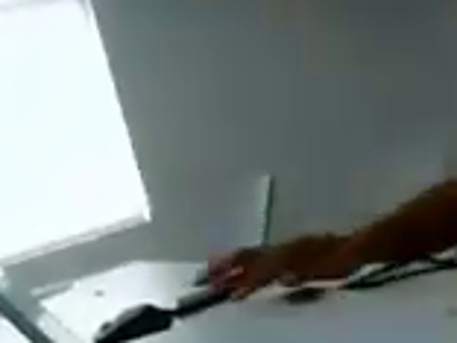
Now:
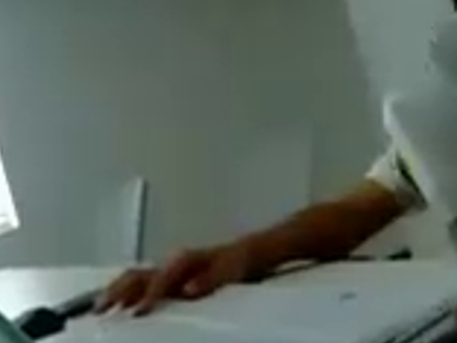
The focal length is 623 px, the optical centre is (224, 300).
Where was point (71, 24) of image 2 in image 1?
[203, 20]
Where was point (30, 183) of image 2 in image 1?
[163, 178]
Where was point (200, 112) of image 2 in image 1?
[336, 110]
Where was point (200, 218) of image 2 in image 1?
[329, 213]
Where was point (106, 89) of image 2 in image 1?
[240, 85]
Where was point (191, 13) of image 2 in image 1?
[325, 8]
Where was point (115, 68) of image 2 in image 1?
[249, 64]
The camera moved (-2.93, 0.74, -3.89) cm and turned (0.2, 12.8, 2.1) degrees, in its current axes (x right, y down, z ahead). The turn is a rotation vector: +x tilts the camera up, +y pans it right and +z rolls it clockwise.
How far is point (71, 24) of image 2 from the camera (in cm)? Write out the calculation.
Match in image 1: (203, 20)
Lens distortion: too large to triangulate
Depth by eye ≈ 271.2 cm
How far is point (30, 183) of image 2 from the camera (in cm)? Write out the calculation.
Match in image 1: (163, 178)
Lens distortion: too large to triangulate
Depth by eye ≈ 269.9 cm
